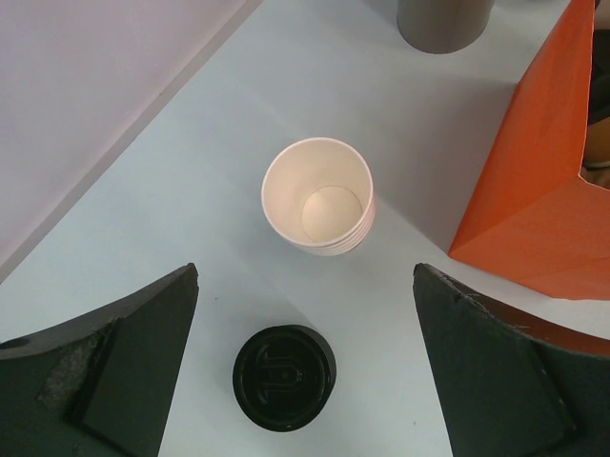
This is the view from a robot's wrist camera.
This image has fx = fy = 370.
How far away does the cup at (x=316, y=192) sit from the point where this was shot? (in cm) Reply in plain English. Answer: Estimated at 37.7 centimeters.
how far forward along the gripper's pointing direction is the black lid at (x=284, y=371) relative to the finger tips
(in cm) Reply in plain English. Answer: Around 3.7 centimeters forward.
Looking at the gripper, is the black lid at (x=284, y=371) off to its left or its right? Reply in plain English. Answer: Left!
